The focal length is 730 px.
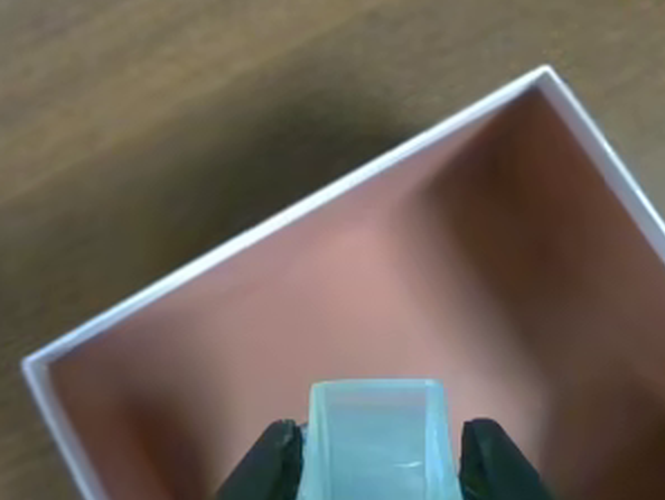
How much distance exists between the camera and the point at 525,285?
32.0 cm

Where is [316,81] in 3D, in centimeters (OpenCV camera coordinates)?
(-0.7, -7.9, 34.0)

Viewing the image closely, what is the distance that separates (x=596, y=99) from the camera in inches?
13.41

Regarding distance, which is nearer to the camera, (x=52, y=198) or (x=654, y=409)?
(x=654, y=409)

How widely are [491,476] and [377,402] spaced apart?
0.017m

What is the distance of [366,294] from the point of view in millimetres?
320

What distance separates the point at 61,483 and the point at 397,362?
0.468 ft

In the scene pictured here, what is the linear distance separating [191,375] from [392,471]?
24.0 cm

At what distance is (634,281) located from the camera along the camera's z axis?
25.8 centimetres

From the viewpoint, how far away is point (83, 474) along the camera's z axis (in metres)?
0.219

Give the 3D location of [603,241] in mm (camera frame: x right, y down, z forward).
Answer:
(102, -3, 266)

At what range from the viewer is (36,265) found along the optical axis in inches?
12.64

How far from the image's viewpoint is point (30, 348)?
31.4cm

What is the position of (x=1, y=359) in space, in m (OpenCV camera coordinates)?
(-0.135, 0.045, 0.313)

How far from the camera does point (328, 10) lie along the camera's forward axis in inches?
13.74

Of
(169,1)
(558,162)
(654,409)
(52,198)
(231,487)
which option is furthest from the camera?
(169,1)

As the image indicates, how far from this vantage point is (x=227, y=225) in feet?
1.066

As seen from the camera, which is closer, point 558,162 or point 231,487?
point 231,487

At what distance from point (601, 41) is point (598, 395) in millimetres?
172

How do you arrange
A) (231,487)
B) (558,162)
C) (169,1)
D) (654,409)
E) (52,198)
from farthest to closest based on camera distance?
1. (169,1)
2. (52,198)
3. (654,409)
4. (558,162)
5. (231,487)

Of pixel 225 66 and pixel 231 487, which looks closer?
pixel 231 487

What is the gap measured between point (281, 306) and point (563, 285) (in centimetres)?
12.5

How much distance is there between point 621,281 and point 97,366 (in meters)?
0.193
